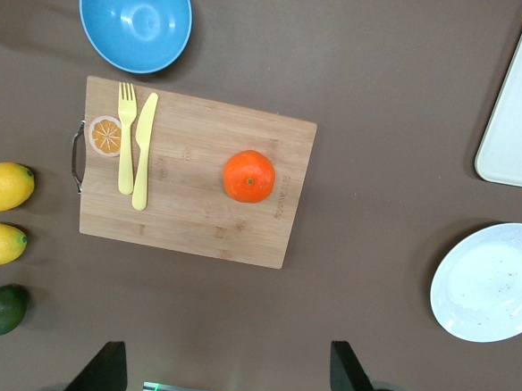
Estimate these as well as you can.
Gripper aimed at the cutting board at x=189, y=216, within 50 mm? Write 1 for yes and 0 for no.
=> 0
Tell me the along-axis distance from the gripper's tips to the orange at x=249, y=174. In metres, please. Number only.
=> 0.306
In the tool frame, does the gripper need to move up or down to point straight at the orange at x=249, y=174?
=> up
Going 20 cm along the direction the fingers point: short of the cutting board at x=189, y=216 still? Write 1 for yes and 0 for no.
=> 1
